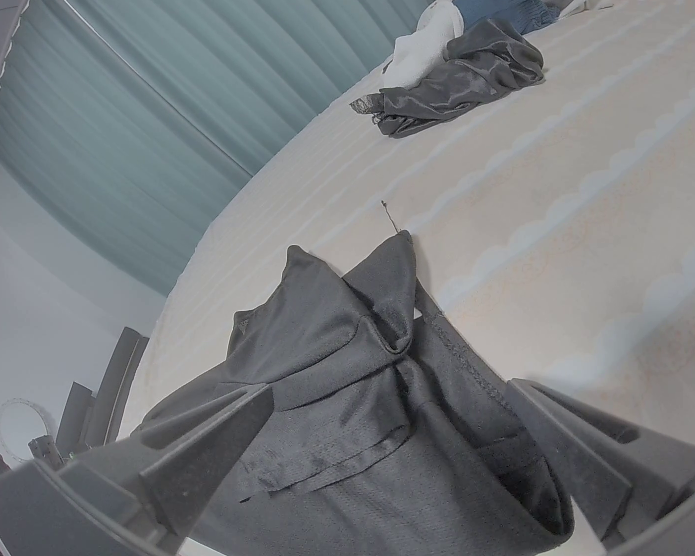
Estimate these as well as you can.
the spot at <184, 365> camera distance (inches): 17
est. distance the spot at <450, 224> to the spot at <184, 365> (inches): 20
camera depth of the spot at <352, 240> (inches): 10
